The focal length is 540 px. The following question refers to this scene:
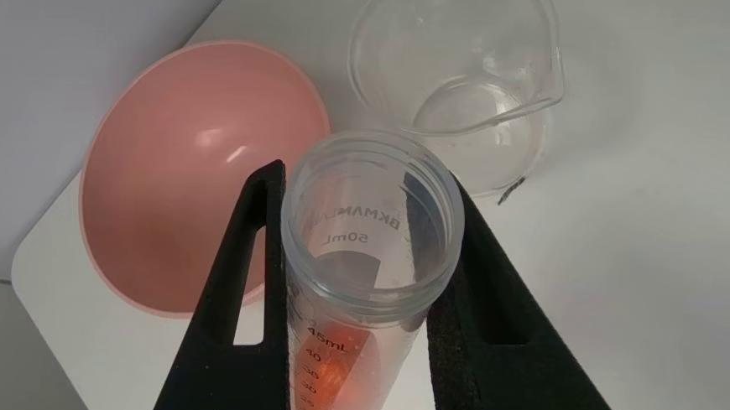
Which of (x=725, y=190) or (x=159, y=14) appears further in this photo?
(x=159, y=14)

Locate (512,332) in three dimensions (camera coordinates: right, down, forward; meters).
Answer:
(0.022, 0.019, 0.085)

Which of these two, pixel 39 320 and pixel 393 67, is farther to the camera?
pixel 39 320

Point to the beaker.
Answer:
(457, 66)

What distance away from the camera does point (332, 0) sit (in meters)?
0.366

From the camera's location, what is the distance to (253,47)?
0.911 ft

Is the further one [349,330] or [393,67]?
[393,67]

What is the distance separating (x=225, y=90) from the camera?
12.12 inches

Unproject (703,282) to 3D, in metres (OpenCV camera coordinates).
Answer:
(0.157, 0.036, 0.273)

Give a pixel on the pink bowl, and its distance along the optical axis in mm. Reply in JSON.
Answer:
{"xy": [190, 177], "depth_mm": 333}

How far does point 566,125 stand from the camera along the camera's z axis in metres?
0.306

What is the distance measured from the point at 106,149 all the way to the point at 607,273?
0.909ft

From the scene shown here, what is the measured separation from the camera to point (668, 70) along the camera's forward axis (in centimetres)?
29.9

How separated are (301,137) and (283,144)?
0.019 m

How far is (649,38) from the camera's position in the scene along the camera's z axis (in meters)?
0.306

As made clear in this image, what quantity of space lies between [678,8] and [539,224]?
0.137 m

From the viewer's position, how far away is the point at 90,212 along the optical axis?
28.7cm

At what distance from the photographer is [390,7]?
353mm

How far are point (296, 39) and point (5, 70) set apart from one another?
18.3cm
